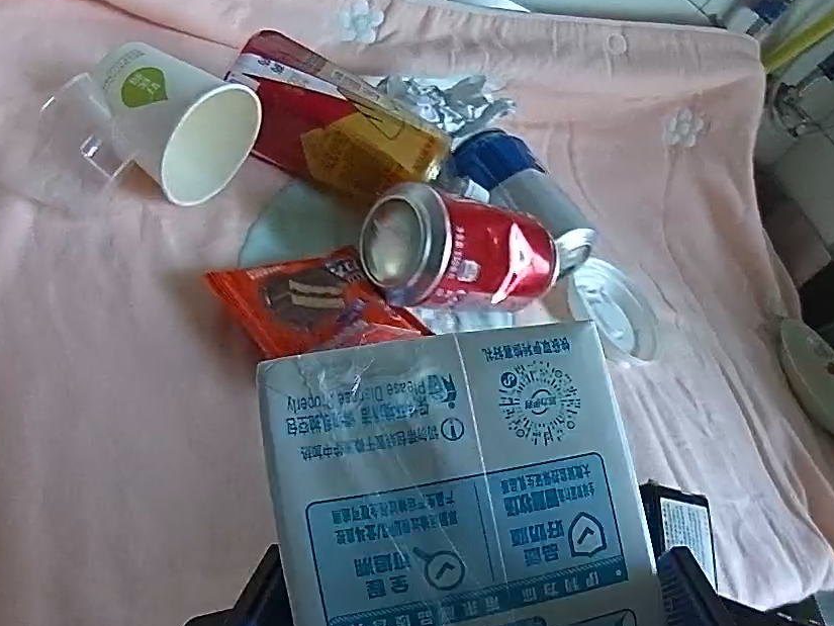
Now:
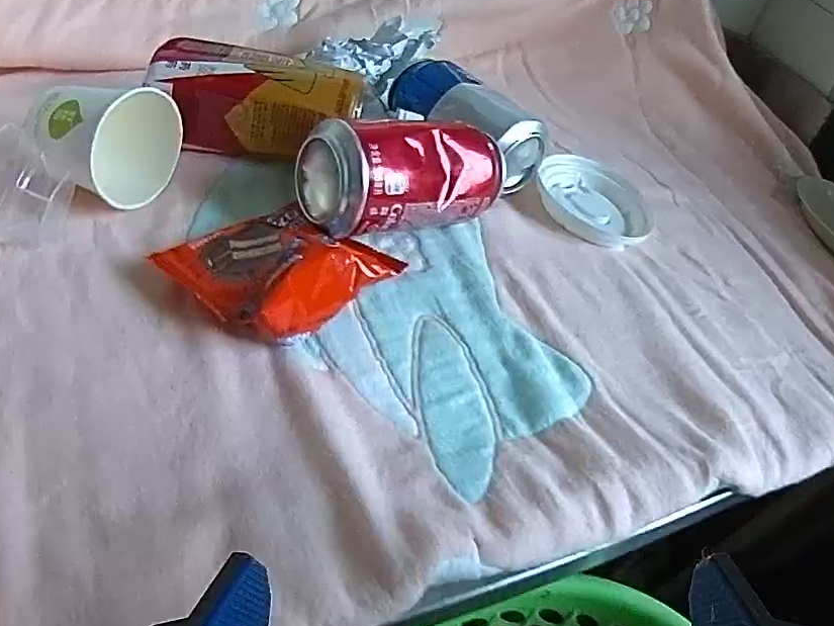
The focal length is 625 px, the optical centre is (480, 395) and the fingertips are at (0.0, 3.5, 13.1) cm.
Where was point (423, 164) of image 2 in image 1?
[494, 256]
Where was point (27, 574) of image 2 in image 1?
[42, 616]
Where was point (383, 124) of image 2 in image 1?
[469, 205]
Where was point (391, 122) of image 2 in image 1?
[474, 203]
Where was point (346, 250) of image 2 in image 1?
[401, 321]
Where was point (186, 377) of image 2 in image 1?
[227, 424]
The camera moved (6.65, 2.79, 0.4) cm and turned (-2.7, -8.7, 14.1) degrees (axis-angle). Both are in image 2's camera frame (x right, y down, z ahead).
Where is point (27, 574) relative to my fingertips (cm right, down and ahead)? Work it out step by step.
In image 1: (42, 616)
Lens distortion: too large to triangulate
Estimated depth: about 17.2 cm
Right of the camera: about -16.1 cm
Down from the camera: about 6.4 cm
Offset = (right, down, depth) - fingertips = (-16.1, 6.4, 17.2) - (0.0, 3.5, 13.1) = (-16.1, 2.9, 4.1) cm
Between the fingers? no
